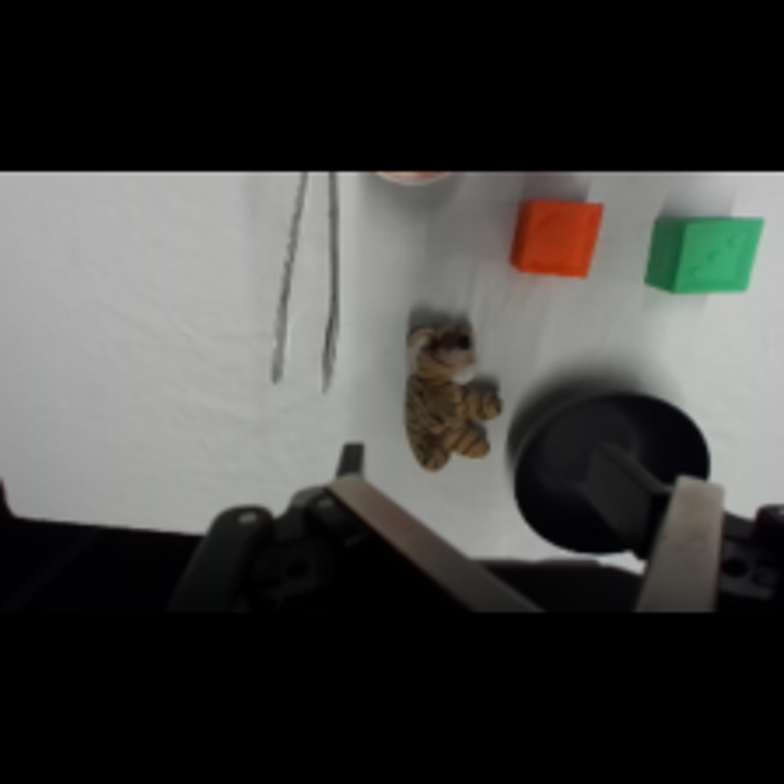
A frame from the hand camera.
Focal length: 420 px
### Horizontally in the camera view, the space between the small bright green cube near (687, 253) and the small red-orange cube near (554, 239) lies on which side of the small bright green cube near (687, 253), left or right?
left

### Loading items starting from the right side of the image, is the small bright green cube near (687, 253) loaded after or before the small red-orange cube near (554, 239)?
before

